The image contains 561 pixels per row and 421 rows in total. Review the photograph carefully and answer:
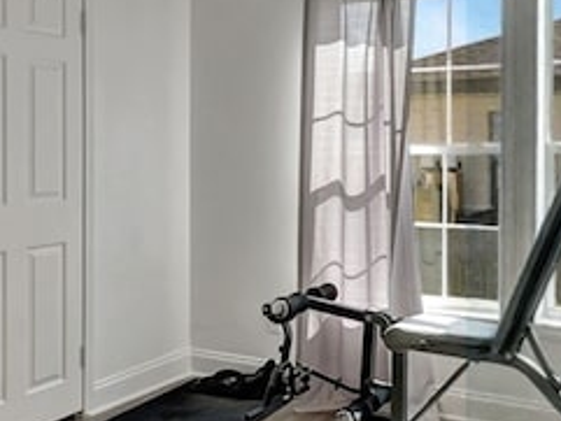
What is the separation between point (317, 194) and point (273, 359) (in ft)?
3.00

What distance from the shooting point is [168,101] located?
13.7 feet

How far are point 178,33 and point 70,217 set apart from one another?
1.25 meters

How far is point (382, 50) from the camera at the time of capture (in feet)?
12.1

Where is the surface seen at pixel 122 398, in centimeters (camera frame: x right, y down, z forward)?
(-79, 92, 396)

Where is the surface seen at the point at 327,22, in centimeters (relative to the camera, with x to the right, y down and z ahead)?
(22, -93, 382)

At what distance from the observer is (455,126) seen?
12.1ft

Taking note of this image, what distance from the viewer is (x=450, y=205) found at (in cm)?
375

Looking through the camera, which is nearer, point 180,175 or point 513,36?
point 513,36

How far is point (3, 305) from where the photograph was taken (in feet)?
10.8

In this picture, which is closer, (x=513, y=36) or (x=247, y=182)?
(x=513, y=36)

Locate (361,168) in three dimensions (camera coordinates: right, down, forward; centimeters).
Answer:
(38, -21, 378)

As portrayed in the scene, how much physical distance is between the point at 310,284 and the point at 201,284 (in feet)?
2.45

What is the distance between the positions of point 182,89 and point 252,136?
1.59 ft

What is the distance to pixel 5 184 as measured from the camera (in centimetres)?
323

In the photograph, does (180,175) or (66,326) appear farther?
(180,175)

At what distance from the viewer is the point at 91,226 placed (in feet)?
12.2

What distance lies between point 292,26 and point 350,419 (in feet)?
6.32

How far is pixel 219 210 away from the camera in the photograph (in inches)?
170

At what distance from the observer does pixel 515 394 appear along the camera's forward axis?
3693mm

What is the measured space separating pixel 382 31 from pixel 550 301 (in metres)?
1.41
